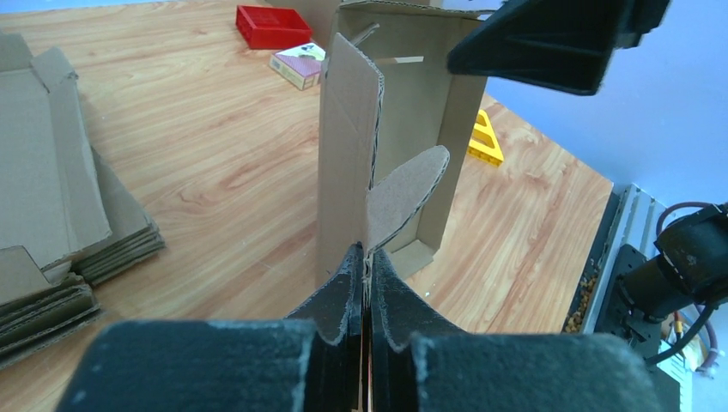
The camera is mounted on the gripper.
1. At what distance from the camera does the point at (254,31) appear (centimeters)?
53.0 centimeters
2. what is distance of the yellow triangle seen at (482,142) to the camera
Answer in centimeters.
59.3 centimeters
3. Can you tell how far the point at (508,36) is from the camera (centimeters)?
18.8 centimeters
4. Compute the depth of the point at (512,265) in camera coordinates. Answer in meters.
0.445 meters
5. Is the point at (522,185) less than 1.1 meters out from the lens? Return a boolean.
true
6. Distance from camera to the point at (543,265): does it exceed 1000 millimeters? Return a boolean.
false
